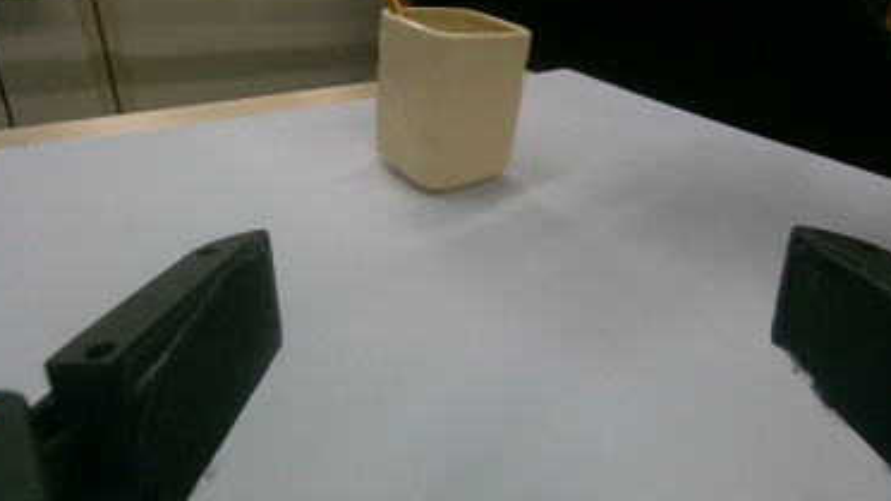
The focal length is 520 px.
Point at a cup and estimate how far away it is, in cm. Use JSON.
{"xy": [451, 99], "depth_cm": 32.6}
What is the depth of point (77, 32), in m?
1.206
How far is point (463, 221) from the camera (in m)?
0.338
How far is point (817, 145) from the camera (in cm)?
85.5
